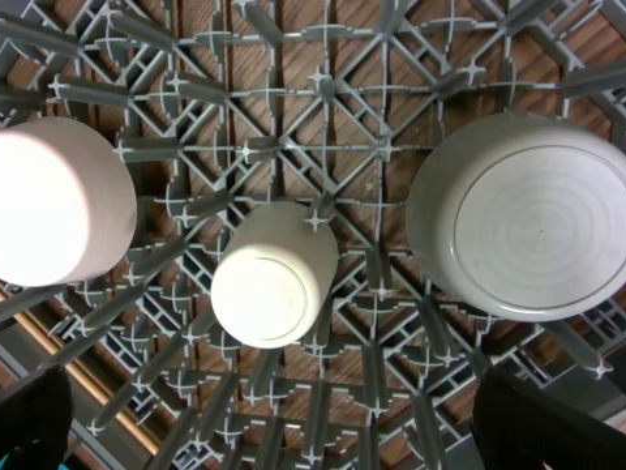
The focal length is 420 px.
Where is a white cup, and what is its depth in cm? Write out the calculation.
Pixel: (42, 184)
Edge pixels: (21, 124), (65, 282)
Size in pixels = sqrt((65 - 21)**2 + (282 - 124)**2) = 164 px
Real size ~ 10.1 cm
Depth = focal length * real size / size in pixels = 420 * 10.1 / 164 = 25.9 cm
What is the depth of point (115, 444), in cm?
34.3
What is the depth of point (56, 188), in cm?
25.2
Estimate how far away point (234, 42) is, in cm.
29.0
